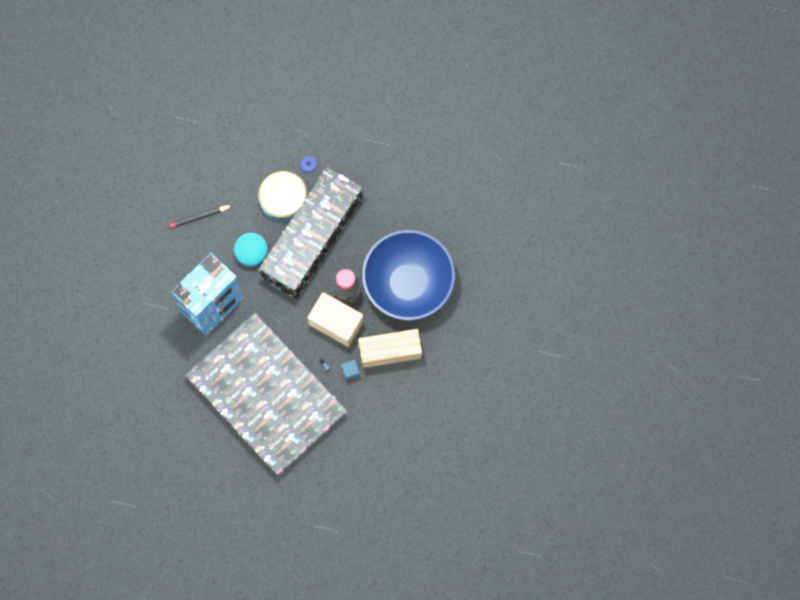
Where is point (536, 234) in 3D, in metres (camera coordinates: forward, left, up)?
(2.868, -0.242, 0.116)

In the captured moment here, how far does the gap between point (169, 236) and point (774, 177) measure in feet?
3.55

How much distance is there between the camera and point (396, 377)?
2.81 meters

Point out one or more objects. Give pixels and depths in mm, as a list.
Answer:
- pencil (198, 216): 2859 mm
- cube (350, 369): 2782 mm

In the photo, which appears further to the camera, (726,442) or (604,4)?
(604,4)

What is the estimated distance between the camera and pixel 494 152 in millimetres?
2902

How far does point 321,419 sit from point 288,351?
0.432ft

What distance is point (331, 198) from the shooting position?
280.5 centimetres

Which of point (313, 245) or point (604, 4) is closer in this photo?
point (313, 245)

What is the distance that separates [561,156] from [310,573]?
0.86m

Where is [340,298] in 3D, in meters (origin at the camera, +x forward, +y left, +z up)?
(2.792, 0.103, 0.003)

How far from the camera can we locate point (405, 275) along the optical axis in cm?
284.3

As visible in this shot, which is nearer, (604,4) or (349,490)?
(349,490)

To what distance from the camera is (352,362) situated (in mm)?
2784

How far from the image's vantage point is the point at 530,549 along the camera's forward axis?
2.74 m

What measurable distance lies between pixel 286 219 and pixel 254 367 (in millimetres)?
272

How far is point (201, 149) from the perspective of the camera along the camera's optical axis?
289.7 centimetres

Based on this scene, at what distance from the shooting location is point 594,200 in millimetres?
2883
